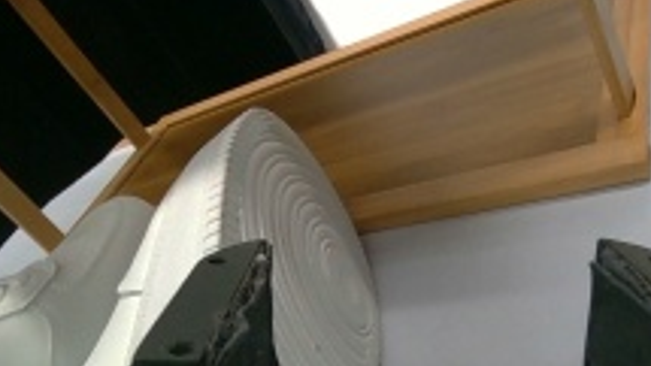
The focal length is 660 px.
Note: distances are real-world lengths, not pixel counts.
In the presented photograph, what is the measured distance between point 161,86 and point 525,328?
1.643 m

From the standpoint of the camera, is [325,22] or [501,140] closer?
[501,140]

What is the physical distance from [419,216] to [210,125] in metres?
0.314

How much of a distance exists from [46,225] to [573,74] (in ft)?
1.368

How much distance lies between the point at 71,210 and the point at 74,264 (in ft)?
1.035

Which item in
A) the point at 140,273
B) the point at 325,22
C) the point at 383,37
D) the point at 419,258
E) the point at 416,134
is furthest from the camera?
the point at 325,22

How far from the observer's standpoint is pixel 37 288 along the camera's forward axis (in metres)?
0.319

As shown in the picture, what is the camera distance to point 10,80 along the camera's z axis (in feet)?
4.877

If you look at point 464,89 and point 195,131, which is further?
point 195,131

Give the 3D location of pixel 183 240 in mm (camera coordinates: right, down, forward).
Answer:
(-44, 18, 207)

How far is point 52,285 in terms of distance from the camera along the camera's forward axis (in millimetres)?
320

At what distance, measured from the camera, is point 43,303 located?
31.3 centimetres

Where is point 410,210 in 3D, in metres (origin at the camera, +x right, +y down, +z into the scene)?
(0.042, 0.014, 0.321)

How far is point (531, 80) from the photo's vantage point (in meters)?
0.360

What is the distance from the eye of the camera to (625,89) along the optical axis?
282 millimetres

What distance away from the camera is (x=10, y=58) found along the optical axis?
58.82 inches

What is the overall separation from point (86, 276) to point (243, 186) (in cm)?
13.9

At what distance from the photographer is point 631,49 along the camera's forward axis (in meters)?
0.321

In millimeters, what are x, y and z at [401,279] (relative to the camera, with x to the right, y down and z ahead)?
(35, 45, 298)

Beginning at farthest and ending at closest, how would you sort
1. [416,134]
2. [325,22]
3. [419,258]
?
[325,22] → [416,134] → [419,258]

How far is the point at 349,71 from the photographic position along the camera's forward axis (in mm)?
510

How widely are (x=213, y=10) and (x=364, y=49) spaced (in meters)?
1.307

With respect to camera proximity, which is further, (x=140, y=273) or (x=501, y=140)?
(x=501, y=140)
